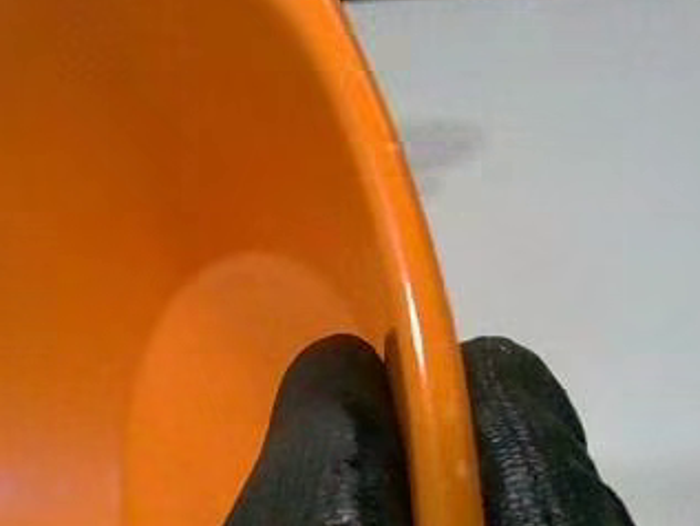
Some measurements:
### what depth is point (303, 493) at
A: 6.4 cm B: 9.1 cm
A

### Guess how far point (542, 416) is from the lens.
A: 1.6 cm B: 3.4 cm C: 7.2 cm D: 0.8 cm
C

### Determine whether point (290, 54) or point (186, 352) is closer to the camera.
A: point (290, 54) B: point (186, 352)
A

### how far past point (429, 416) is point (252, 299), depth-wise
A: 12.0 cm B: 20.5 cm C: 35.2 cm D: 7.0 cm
D

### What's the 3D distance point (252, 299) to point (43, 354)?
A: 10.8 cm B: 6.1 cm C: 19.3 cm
B

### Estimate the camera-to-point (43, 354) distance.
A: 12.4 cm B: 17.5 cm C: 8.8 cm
B

